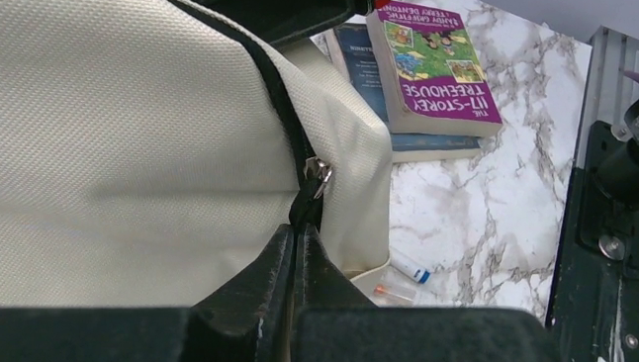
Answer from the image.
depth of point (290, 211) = 13.9 cm
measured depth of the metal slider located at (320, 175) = 13.0 cm
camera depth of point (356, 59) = 53.3 cm
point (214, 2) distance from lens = 14.0 cm
